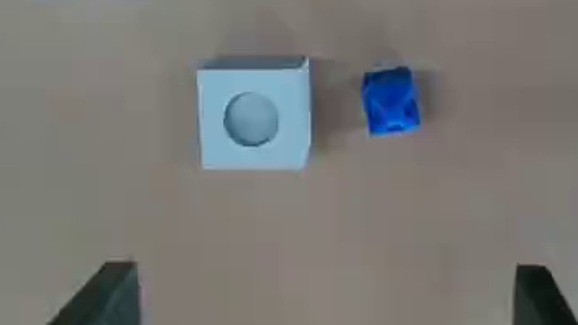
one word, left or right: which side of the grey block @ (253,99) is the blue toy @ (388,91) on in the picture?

Right.

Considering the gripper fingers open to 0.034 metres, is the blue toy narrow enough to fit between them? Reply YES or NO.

NO.

